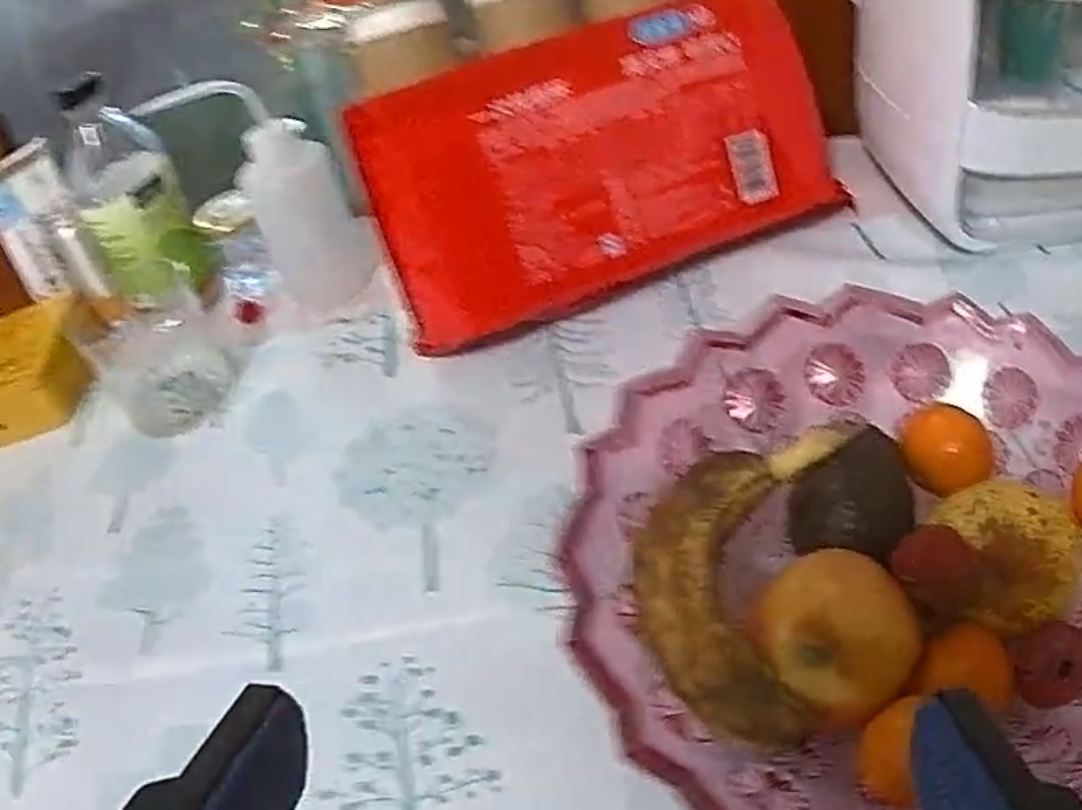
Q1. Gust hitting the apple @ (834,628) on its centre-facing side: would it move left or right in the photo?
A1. right

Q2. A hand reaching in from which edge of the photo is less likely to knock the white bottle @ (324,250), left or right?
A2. right

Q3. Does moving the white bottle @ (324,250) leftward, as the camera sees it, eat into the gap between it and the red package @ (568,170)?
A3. no

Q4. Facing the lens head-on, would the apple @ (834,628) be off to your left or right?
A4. left

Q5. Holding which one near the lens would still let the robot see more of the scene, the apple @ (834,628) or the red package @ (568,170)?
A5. the apple

